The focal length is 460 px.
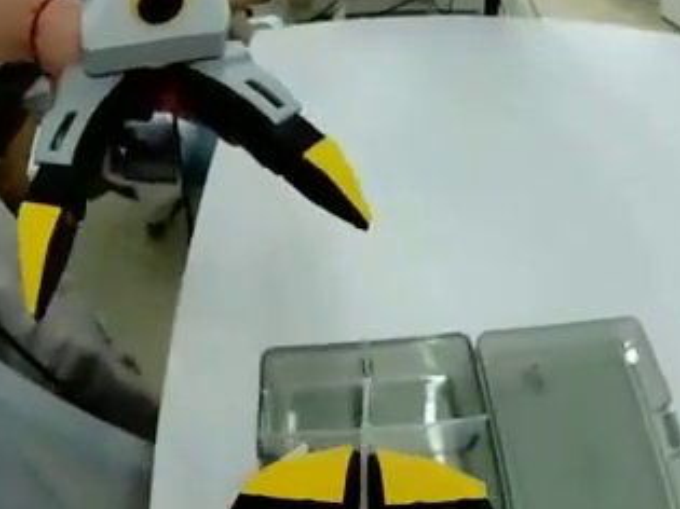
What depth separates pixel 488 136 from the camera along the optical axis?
43.2cm

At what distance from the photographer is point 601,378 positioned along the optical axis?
0.749 feet

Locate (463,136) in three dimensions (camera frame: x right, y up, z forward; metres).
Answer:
(0.122, 0.118, 0.435)

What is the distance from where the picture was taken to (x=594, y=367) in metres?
0.233

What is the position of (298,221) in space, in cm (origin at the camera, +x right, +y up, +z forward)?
(-3.4, 2.7, 37.2)

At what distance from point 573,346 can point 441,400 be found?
8.6cm

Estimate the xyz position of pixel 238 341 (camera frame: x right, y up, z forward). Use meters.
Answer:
(-0.069, -0.059, 0.300)

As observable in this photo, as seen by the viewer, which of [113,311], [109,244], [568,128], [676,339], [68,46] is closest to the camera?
[68,46]

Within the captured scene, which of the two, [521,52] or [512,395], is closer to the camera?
[512,395]

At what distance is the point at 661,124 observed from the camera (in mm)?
440

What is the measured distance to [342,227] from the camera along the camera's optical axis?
0.364 metres

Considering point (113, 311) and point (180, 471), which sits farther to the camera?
point (113, 311)

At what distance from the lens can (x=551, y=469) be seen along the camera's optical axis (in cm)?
19.9

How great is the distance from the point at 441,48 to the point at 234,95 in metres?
0.459

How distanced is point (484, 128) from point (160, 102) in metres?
0.326

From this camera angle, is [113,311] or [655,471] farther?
[113,311]

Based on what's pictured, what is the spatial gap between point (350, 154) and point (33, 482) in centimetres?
37.1

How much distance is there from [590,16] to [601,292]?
330.6cm

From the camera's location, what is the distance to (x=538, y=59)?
55.6 centimetres

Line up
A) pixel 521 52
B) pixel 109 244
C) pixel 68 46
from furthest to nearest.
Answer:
pixel 109 244 > pixel 521 52 > pixel 68 46

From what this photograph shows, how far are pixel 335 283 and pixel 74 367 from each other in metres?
0.251

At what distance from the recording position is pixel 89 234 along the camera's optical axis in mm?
1470

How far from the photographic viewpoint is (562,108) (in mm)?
465
